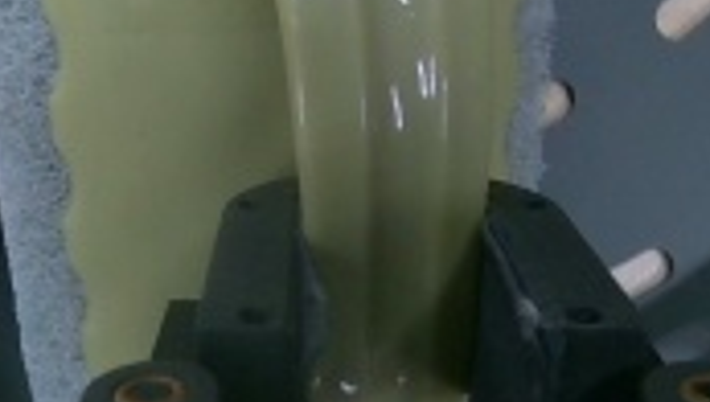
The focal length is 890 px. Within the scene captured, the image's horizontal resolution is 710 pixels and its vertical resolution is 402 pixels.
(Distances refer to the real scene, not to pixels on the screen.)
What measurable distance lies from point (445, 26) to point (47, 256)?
0.069 m

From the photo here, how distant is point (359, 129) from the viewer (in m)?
0.092

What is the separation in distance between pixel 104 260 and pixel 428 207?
4.9 centimetres

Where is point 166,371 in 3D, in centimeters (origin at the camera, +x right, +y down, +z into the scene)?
(-1.6, 1.4, 7.3)

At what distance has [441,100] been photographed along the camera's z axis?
95 millimetres

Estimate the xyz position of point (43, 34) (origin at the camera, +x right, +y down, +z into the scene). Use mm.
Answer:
(-38, -20, 105)

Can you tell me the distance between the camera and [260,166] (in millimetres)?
109

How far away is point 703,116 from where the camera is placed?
18.0 cm

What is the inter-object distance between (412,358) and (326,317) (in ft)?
0.041

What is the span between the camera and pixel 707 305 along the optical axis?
0.186 meters

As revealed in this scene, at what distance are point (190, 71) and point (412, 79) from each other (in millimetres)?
27

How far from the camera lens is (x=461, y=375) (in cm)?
10.5

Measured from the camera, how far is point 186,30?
0.100 meters

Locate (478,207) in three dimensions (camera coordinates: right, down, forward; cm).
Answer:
(1.3, 0.1, 9.9)

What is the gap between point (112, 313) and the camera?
12.7cm

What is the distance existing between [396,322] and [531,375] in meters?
0.023

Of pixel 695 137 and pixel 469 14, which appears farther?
pixel 695 137

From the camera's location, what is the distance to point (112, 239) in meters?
0.118

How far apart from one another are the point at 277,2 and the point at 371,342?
0.038 metres
